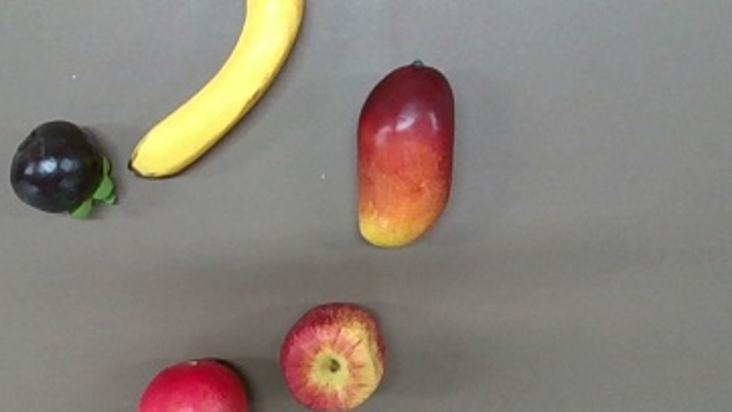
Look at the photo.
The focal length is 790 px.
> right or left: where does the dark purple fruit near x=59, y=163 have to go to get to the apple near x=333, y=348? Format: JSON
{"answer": "right"}
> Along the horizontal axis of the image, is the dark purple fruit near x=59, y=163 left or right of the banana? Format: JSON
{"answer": "left"}
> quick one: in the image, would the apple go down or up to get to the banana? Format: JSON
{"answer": "up"}
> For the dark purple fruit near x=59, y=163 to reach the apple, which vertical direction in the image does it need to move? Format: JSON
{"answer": "down"}
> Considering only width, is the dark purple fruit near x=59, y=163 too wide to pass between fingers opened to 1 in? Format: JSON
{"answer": true}
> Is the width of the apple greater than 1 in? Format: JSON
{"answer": true}
